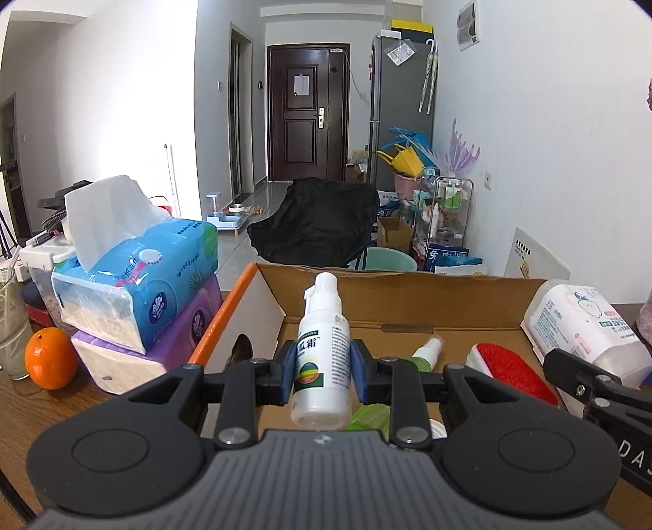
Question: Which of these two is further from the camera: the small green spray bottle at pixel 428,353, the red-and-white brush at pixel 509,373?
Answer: The small green spray bottle.

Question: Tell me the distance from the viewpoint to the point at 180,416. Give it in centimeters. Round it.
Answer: 6 centimeters.

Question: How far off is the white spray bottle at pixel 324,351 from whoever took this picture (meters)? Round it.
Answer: 0.13 meters.

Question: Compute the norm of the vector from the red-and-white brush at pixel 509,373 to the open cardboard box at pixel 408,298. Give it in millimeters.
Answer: 132 millimeters.

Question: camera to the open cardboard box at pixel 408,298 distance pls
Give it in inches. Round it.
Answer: 12 inches.

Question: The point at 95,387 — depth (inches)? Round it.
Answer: 8 inches.

